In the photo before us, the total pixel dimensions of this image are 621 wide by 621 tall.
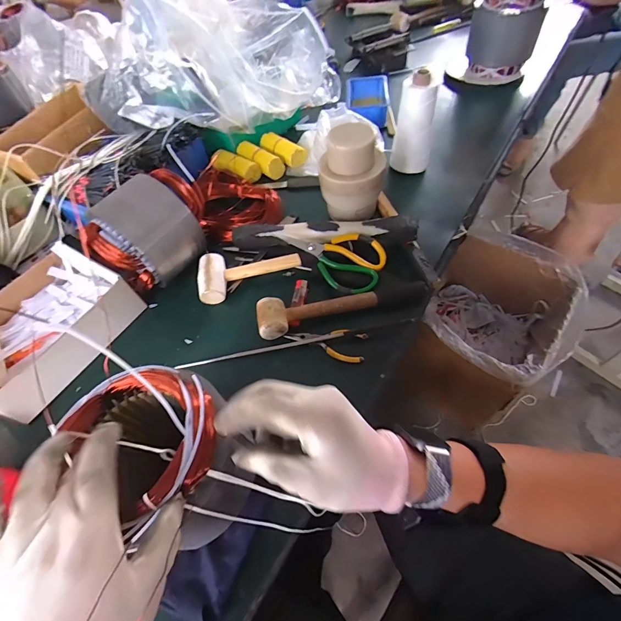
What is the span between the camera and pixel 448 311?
1.135 metres

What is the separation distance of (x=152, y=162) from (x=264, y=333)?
419 mm

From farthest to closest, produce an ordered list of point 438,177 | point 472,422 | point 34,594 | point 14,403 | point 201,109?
point 472,422, point 438,177, point 201,109, point 14,403, point 34,594

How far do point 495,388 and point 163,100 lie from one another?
38.69 inches

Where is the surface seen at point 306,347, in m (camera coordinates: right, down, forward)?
(-0.005, 0.055, 0.510)

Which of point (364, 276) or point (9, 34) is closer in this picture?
point (364, 276)

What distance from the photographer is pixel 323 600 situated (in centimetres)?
57.7

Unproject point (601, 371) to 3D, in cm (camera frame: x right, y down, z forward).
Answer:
(104.1, 21.9, 122.4)

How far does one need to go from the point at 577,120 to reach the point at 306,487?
268.4 centimetres

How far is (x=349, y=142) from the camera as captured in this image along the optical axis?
1.769 ft

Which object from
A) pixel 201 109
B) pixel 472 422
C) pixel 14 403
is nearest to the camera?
pixel 14 403

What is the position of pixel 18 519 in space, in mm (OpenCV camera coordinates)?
(-184, 132, 216)

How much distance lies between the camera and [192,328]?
0.560 m

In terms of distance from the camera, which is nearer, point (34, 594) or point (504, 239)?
point (34, 594)

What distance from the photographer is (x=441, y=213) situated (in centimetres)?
74.6

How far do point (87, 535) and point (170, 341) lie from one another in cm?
37.4

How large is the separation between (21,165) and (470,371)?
1.079m

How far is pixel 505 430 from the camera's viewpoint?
1132 mm

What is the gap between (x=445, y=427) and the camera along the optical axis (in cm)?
111.2

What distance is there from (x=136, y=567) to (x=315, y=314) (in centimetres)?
36.0

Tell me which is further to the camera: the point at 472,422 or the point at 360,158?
the point at 472,422

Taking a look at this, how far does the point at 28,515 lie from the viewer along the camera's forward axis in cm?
21.8

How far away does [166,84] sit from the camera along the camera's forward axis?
0.624 metres
